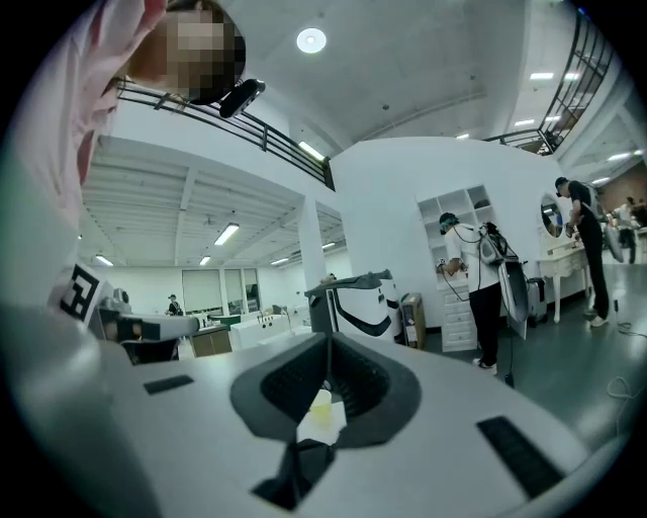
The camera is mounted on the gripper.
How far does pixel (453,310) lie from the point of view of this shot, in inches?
51.0 inches.

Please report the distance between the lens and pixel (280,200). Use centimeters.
254.9 centimeters.

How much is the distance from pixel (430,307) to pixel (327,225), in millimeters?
3126 millimeters.

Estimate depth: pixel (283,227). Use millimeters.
3252 millimeters.

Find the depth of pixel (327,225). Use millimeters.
4132 millimeters.

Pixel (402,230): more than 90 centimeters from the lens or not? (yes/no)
Yes.

